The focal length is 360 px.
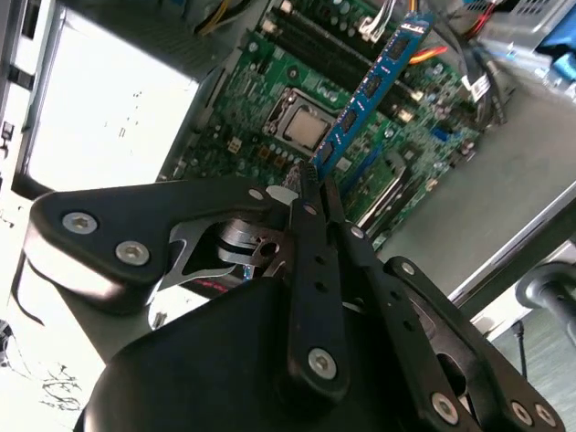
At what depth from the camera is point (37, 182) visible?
0.238m

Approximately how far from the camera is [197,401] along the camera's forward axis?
0.057m

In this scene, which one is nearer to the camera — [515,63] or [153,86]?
[153,86]

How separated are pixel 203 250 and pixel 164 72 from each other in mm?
137

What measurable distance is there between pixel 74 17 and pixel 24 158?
97 millimetres

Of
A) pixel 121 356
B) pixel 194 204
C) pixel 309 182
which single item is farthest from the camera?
pixel 309 182

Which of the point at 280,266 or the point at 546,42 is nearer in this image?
the point at 280,266

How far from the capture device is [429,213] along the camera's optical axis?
389mm

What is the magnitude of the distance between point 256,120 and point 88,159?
0.172 meters

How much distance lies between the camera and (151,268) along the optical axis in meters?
0.073

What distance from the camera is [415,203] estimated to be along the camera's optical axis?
1.337ft

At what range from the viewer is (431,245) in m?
0.364

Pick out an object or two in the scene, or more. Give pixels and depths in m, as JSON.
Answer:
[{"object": "green motherboard", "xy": [269, 132], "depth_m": 0.364}, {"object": "ram", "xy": [371, 85], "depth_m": 0.158}]

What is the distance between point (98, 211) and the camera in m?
0.080

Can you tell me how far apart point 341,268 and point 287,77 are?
268 mm

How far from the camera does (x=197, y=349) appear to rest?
0.215 feet

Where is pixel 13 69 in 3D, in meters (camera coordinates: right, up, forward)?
(-0.149, 0.079, 0.193)

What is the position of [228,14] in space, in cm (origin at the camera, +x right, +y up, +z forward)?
(-5.1, 17.2, 30.4)
